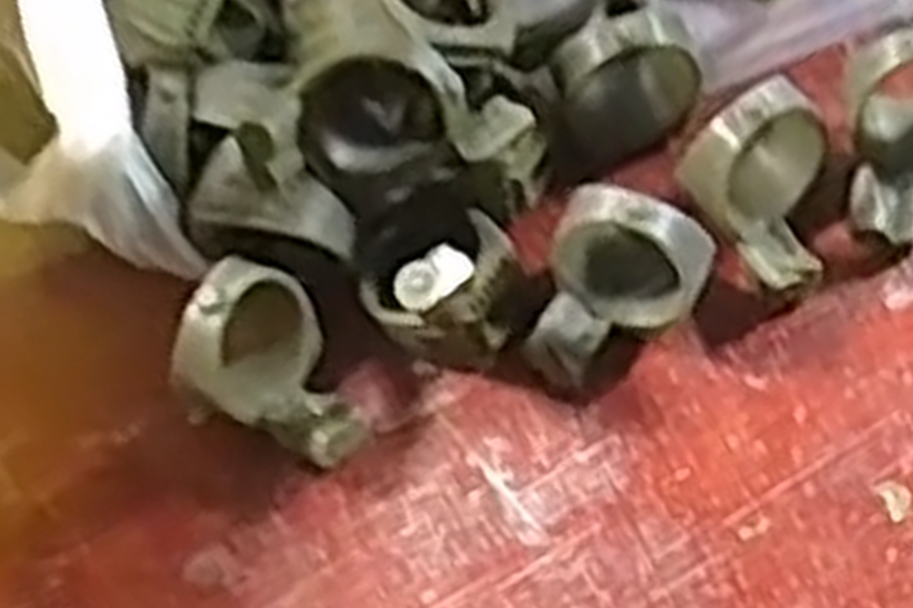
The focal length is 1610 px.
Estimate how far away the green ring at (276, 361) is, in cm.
25.0
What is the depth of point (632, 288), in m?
0.24
